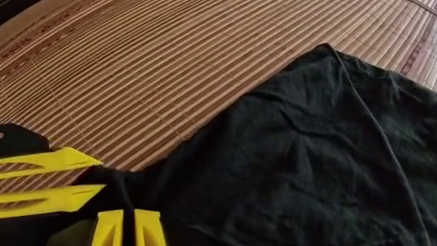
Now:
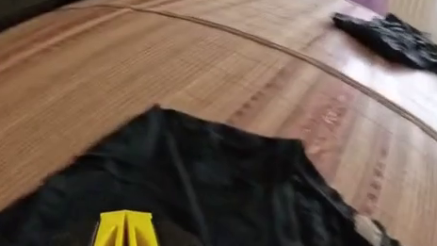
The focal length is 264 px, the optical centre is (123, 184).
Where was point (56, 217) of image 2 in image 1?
[240, 164]
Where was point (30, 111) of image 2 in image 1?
[162, 41]
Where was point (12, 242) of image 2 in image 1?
[181, 197]
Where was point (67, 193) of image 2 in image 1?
[248, 135]
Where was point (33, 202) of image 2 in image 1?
[201, 144]
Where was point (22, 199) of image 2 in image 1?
[180, 141]
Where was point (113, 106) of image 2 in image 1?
[269, 39]
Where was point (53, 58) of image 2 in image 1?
out of view
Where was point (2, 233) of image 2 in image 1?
[168, 180]
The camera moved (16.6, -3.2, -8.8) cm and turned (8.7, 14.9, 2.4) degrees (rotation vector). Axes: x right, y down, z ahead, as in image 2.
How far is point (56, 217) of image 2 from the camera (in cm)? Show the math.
Same point in image 1: (240, 164)
Lens distortion: too large to triangulate
Estimated depth: about 41.6 cm
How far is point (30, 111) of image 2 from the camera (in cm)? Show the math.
Same point in image 1: (162, 41)
Lens distortion: too large to triangulate
Estimated depth: about 62.5 cm
